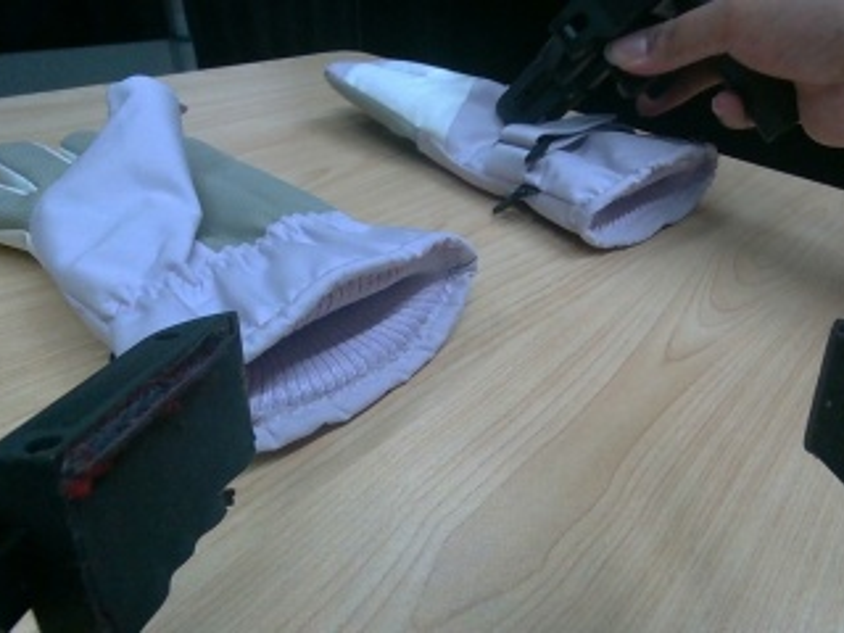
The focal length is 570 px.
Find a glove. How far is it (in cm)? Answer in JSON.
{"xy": [613, 180], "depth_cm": 26.3}
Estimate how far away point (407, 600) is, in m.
0.13
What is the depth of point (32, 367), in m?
0.18
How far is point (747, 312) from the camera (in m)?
0.24
